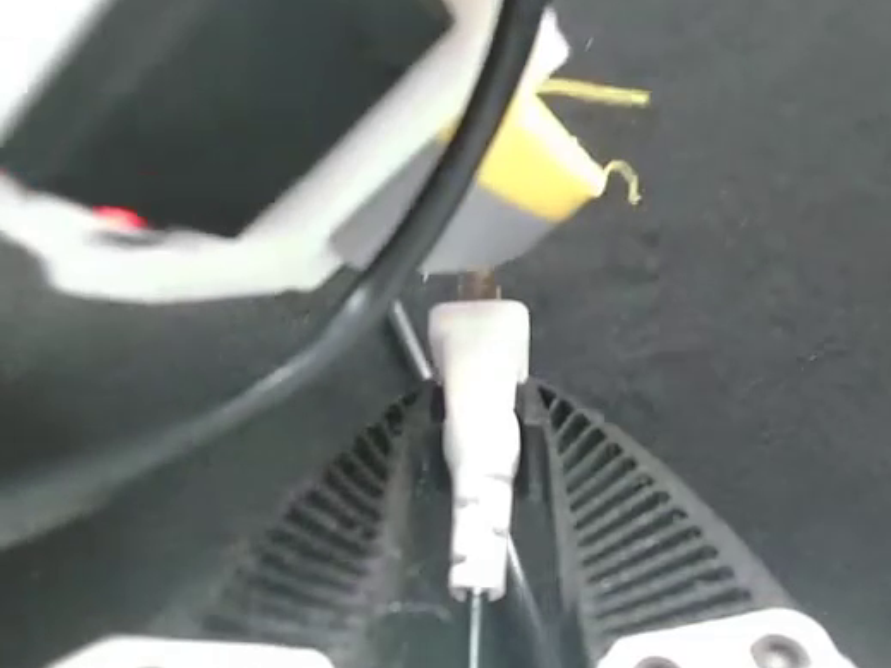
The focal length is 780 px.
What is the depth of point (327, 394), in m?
0.174
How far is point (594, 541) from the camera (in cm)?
9.0
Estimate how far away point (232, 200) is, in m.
0.069
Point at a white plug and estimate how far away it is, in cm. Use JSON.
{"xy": [478, 354], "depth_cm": 11.2}
